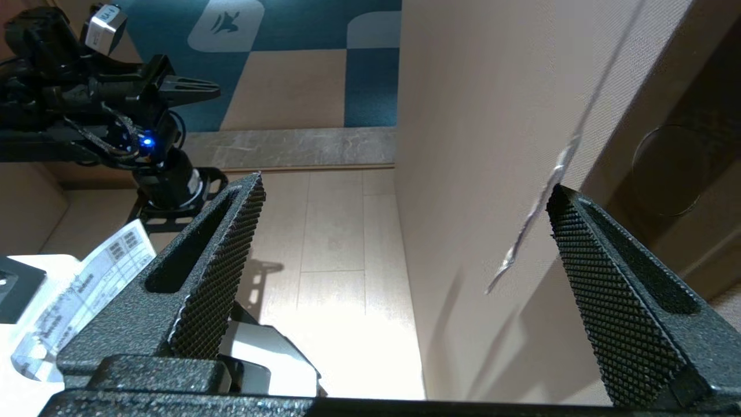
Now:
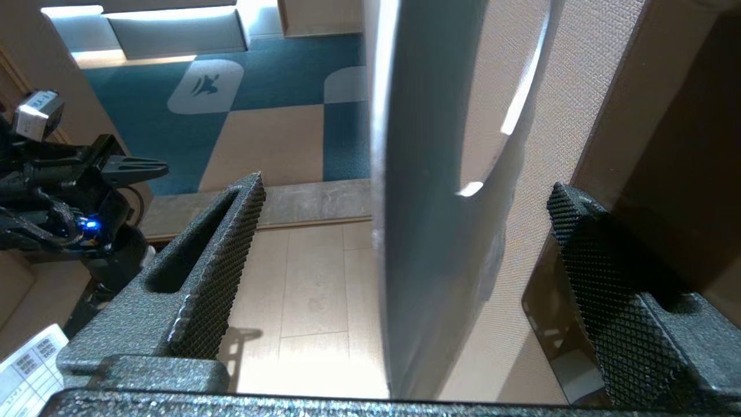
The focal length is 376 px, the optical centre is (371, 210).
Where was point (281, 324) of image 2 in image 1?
[301, 260]
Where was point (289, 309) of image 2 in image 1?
[309, 247]
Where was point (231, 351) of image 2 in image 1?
[255, 281]
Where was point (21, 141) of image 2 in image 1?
[88, 53]
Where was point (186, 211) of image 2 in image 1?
[209, 149]
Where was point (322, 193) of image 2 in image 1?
[343, 139]
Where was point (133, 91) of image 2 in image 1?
[151, 25]
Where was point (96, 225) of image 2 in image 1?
[151, 142]
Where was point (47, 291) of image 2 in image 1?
[81, 216]
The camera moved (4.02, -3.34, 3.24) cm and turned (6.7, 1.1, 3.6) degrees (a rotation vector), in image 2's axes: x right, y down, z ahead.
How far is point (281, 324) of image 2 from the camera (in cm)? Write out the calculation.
Match in image 1: (301, 260)
Lens distortion: small
With the camera's turn undone = (301, 260) rotated by (-6.7, -1.1, -3.6) degrees = (297, 311)
Parallax in x = 297 - 281 = 16 px
Pixels from centre = 297 - 371 = -74 px
Depth = (focal length * move right - pixels from centre * move ahead) / parallax = (376 * 4.02 - (-74) * 3.24) / 16 = (1511.52 - (-239.76)) / 16 = 1751.28 / 16 = 109.5 cm
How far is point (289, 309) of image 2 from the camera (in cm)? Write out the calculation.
Match in image 1: (309, 247)
Lens distortion: small
With the camera's turn undone = (309, 247) rotated by (-6.7, -1.1, -3.6) degrees = (304, 296)
Parallax in x = 304 - 289 = 15 px
Pixels from centre = 304 - 371 = -67 px
Depth = (focal length * move right - pixels from centre * move ahead) / parallax = (376 * 4.02 - (-67) * 3.24) / 15 = (1511.52 - (-217.08)) / 15 = 1728.6 / 15 = 115.2 cm
